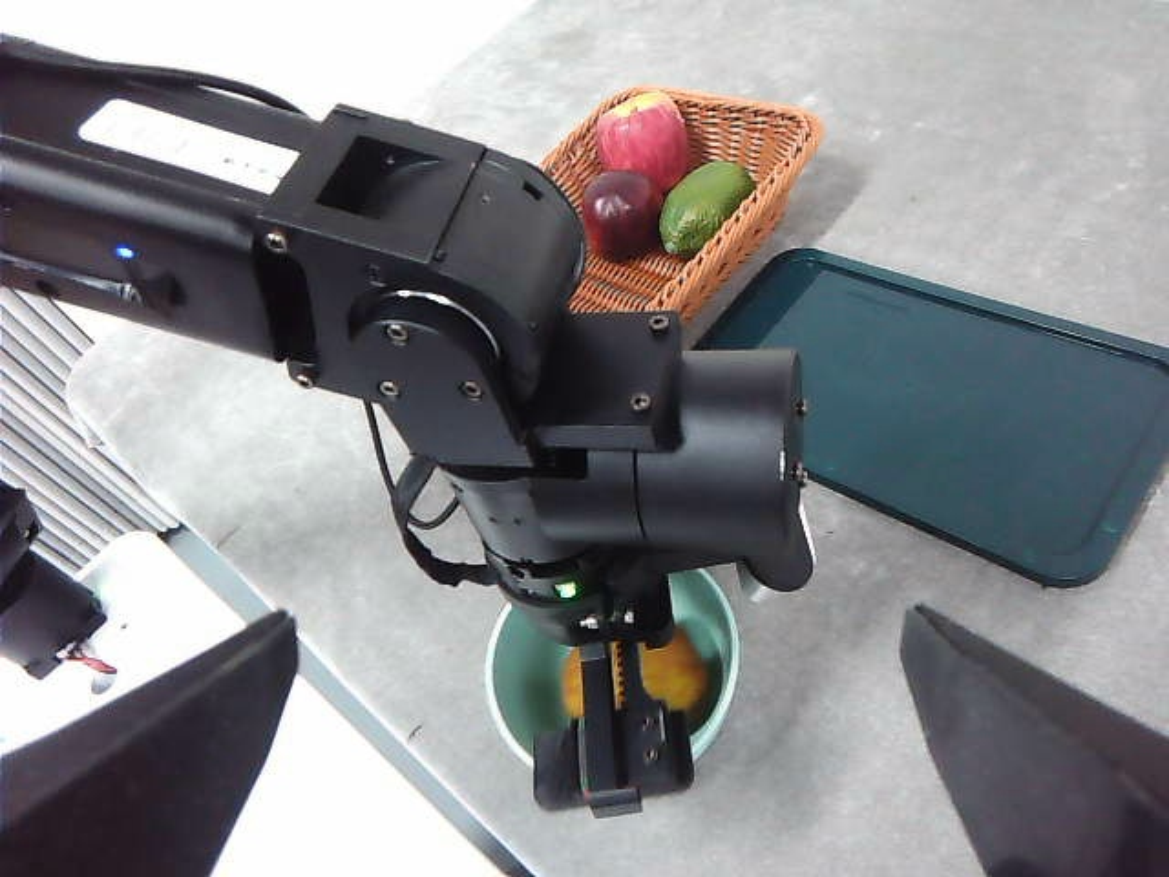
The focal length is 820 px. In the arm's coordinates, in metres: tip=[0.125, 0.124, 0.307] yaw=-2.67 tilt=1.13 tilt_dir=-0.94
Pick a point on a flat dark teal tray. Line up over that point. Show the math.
Flat dark teal tray: pixel (950, 412)
Where the gripper would land: below the picture
Error right in the picture ≈ 0.121 m
Error up in the picture ≈ 0.266 m
Picture right, in the arm's axes = (cos(yaw), sin(yaw)) = (cos(-2.67), sin(-2.67)) = (-0.891, -0.454)
Picture up, in the arm's axes = (-sin(yaw), cos(yaw)) = (0.454, -0.891)
Move = error right × picture right + error up × picture up = 0.121 × (-0.891, -0.454) + 0.266 × (0.454, -0.891) = (0.013, -0.292) m
Goal = tip + move = (0.125, 0.124) + (0.013, -0.292) = (0.138, -0.168) m
Distance to move = √(0.013² + (-0.292)²) = 0.292 m
Lined up before the move (within 0.02 m)? 0.292 ≥ 0.02, so no
